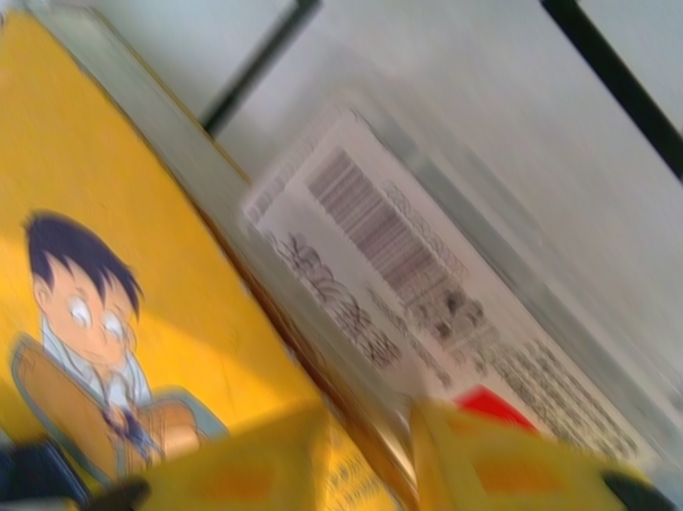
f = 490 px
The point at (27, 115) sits 11 centimeters from the camera.
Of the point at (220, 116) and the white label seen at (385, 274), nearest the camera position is the white label seen at (385, 274).
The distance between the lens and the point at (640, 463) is 8 centimeters.
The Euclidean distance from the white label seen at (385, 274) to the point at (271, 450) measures 3 centimeters.
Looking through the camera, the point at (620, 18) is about 7 centimeters away.
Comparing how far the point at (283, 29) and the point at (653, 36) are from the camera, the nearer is the point at (653, 36).
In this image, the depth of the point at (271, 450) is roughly 7 centimeters.
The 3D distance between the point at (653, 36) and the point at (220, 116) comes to 8 centimeters.
